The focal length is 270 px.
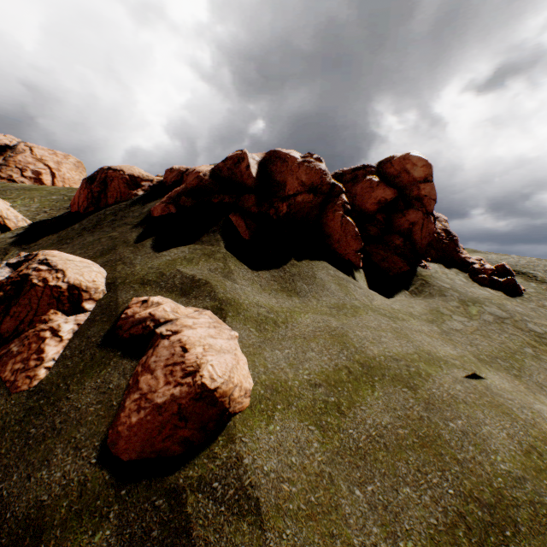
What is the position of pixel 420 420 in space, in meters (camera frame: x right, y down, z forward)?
(3.49, 3.47, 6.48)

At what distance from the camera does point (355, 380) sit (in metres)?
7.13

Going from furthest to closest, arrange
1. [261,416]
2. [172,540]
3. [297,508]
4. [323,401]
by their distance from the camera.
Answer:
[323,401] → [261,416] → [297,508] → [172,540]

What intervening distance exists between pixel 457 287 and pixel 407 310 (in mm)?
6513

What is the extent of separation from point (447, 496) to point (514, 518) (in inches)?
47.8

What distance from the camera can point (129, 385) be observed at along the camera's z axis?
6148 mm

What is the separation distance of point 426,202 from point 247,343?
1887cm

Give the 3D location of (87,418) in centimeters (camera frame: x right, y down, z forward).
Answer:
(-385, 300, 566)

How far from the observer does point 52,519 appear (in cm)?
435

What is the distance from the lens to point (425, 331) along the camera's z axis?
11445mm

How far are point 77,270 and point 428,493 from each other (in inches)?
450

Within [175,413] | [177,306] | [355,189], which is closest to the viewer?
[175,413]

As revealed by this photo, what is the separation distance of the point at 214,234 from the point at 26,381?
788 cm

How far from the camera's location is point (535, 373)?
424 inches

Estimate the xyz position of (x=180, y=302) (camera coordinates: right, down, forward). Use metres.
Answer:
(-2.99, 0.95, 8.80)

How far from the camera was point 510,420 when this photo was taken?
278 inches

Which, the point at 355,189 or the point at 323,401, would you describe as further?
the point at 355,189

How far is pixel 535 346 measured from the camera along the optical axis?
12.8m

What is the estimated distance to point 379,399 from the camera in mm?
6805

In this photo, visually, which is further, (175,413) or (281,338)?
(281,338)

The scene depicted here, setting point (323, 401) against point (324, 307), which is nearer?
point (323, 401)

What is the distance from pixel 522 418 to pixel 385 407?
13.1 ft

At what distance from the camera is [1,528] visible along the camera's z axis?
4391 millimetres
